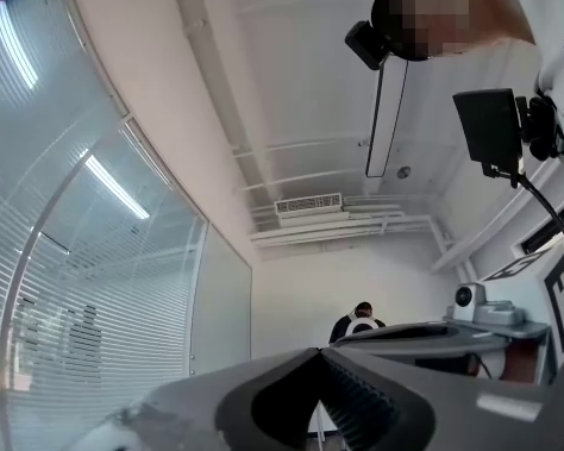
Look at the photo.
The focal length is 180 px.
Along the viewing direction, how far away is the spot at pixel x=243, y=318? (Unit: metres) Number only.
2.10
Please tell me whether the spot at pixel x=334, y=155 or the spot at pixel x=257, y=270 is farther from the camera.
spot at pixel x=257, y=270
If I'm looking through this camera, how far away is the spot at pixel x=423, y=268? (Unit: metres) Number only.
2.31
Estimate depth: the spot at pixel x=389, y=276. (Unit: metres) Number only.
2.35
how far away is the spot at pixel x=248, y=130 from the camera in this shot
(Unit: metres) Number only.
1.93
Depth reading at the spot at pixel x=377, y=294? (Unit: metres) Number only.
2.25
How distant is the spot at pixel x=377, y=294 from the spot at pixel x=248, y=130? (Unit: metres) Number only.
2.73
Length of the straight line joining the spot at pixel x=423, y=268 and the spot at pixel x=257, y=270? (Unit: metres) Number only.
2.69
